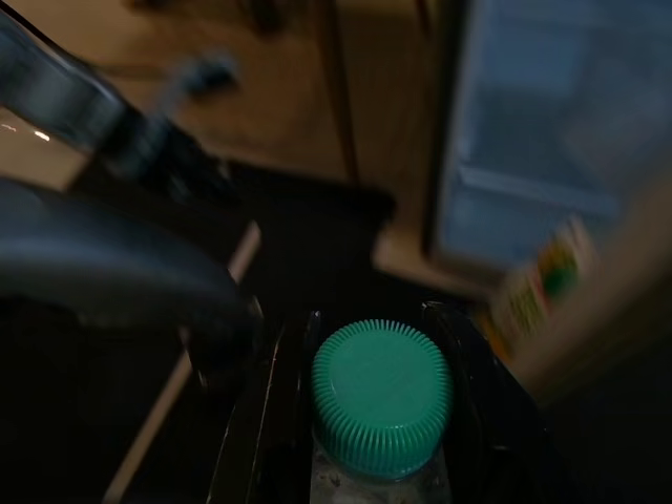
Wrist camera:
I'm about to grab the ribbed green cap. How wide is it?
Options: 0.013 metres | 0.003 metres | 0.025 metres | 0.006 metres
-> 0.025 metres
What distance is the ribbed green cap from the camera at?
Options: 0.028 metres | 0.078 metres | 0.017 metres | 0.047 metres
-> 0.078 metres
